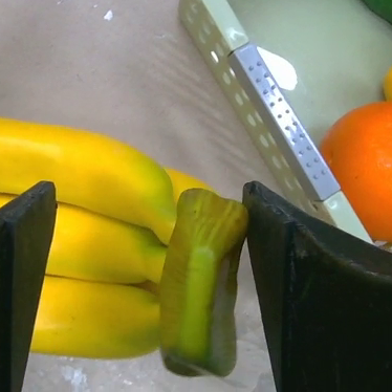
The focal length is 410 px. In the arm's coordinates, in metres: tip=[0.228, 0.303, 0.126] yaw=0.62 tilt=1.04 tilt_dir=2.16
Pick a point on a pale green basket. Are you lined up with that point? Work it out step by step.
Pale green basket: at (214, 7)
Going straight down, the gripper lands at: (146, 193)
Offset right in the image ≈ 0.032 m
Offset up in the image ≈ 0.086 m
Image right, in the arm's axes = (cos(yaw), sin(yaw)) = (cos(0.62), sin(0.62)) = (0.814, 0.581)
Image up, in the arm's axes = (-sin(yaw), cos(yaw)) = (-0.581, 0.814)
Move = offset right * image right + offset up * image up = 0.032 * (0.814, 0.581) + 0.086 * (-0.581, 0.814) = (-0.024, 0.089) m
Target = tip + move = (0.228, 0.303) + (-0.024, 0.089) = (0.204, 0.392) m
Distance to move = sqrt((-0.024)^2 + 0.089^2) = 0.092 m
Lined up (within 0.02 m)? 0.092 >= 0.02, so no
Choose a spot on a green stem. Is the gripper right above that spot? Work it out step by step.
Green stem: at (200, 281)
Going straight down, the gripper lands at: (146, 193)
Offset right in the image ≈ 0.012 m
Offset up in the image ≈ -0.026 m
Image right, in the arm's axes = (cos(yaw), sin(yaw)) = (cos(0.62), sin(0.62)) = (0.814, 0.581)
Image up, in the arm's axes = (-sin(yaw), cos(yaw)) = (-0.581, 0.814)
Move = offset right * image right + offset up * image up = 0.012 * (0.814, 0.581) + (-0.026) * (-0.581, 0.814) = (0.025, -0.014) m
Target = tip + move = (0.228, 0.303) + (0.025, -0.014) = (0.253, 0.289) m
Distance to move = sqrt(0.025^2 + (-0.014)^2) = 0.029 m
Lined up (within 0.02 m)? 0.029 >= 0.02, so no
